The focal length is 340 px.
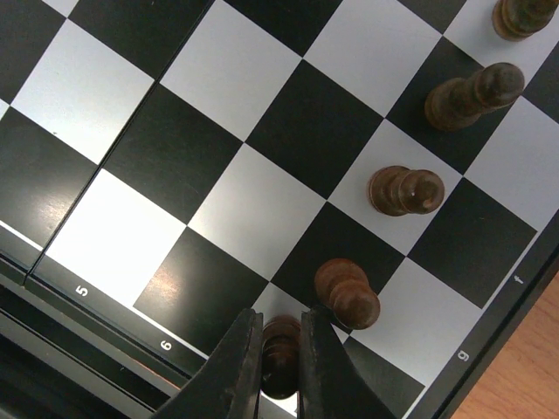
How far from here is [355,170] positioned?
108 millimetres

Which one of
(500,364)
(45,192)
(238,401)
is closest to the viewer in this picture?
(238,401)

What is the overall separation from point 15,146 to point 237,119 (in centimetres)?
6.9

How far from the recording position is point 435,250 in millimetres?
110

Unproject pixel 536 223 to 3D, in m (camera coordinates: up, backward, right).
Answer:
(-0.005, -0.111, 0.084)

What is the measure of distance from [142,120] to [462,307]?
0.119 m

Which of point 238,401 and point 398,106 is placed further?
point 398,106

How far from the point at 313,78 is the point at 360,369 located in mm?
95

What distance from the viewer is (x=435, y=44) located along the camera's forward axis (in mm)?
106

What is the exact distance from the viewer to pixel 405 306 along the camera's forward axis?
0.111 metres

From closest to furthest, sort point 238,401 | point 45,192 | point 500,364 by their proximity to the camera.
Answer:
point 238,401 → point 45,192 → point 500,364

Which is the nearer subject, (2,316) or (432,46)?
(432,46)

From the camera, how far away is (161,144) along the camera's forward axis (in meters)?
0.105

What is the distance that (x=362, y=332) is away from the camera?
0.111 m

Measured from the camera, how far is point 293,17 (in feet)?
0.342

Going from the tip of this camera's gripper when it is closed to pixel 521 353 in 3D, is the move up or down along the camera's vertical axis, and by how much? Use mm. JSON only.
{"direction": "down", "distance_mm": 22}

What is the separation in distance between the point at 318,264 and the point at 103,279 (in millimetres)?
68

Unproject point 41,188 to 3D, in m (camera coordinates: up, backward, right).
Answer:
(0.006, -0.105, -0.074)

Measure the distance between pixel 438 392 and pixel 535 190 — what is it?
0.074 meters

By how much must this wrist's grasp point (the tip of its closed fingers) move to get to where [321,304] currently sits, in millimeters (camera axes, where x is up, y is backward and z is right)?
(3, -15, 12)

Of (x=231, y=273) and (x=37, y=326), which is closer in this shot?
(x=231, y=273)

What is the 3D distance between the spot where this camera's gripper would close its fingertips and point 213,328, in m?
0.027

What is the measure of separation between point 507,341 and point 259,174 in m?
0.116

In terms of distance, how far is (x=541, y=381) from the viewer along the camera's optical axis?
13.2 centimetres

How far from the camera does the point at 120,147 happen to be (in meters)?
0.105

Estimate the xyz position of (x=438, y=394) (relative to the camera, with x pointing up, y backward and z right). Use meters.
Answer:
(-0.062, -0.113, 0.053)

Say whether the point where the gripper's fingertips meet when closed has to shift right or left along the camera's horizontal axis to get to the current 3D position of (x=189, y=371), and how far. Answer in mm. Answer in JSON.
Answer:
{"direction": "left", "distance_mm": 30}
